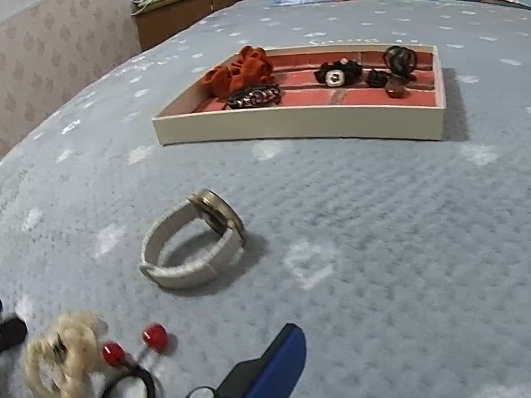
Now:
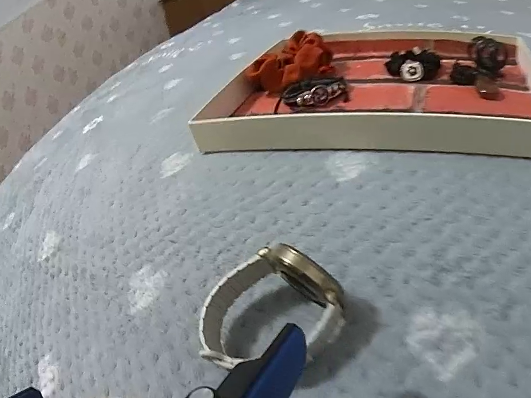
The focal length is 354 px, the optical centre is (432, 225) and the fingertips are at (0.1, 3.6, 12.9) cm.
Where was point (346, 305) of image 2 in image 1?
[246, 238]
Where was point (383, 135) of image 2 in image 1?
[297, 125]
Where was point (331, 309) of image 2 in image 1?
[230, 232]
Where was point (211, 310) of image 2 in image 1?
[152, 240]
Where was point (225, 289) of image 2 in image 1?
[163, 226]
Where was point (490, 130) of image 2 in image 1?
[378, 116]
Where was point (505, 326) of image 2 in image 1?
[361, 254]
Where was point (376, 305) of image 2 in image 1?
[267, 238]
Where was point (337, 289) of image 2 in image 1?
[237, 221]
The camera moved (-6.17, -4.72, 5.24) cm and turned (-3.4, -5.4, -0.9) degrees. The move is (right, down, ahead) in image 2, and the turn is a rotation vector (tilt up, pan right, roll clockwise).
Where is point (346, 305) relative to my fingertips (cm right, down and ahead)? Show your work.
Same point in image 1: (246, 238)
Lens distortion: noticeable, but triangulation still works here
With the camera's turn undone = (246, 238) rotated by (3.4, 5.4, 0.9) degrees = (287, 214)
Disparity in y = 214 - 305 = -91 px
Pixels from centre = 214 - 225 = -11 px
Depth = (focal length * move down - pixels from centre * move ahead) / disparity = (354 * (-4.72) - (-11) * 5.24) / (-91) = (-1670.88 - (-57.64)) / (-91) = -1613.24 / (-91) = 17.7 cm
Right of the camera ≈ -4.4 cm
Down from the camera ≈ 4.2 cm
From the fingertips = (right, down, depth) - fingertips = (-4.4, 4.2, 17.7) - (0.1, 3.6, 12.9) = (-4.5, 0.6, 4.8) cm
Between the fingers? no
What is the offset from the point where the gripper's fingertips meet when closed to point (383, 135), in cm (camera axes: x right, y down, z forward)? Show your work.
Same point in image 1: (297, 125)
Lens distortion: too large to triangulate
Depth ≈ 26.4 cm
Right of the camera ≈ -3.7 cm
Down from the camera ≈ -7.0 cm
From the fingertips = (right, down, depth) - fingertips = (-3.7, -7.0, 26.4) - (0.1, 3.6, 12.9) = (-3.8, -10.6, 13.5) cm
Between the fingers? no
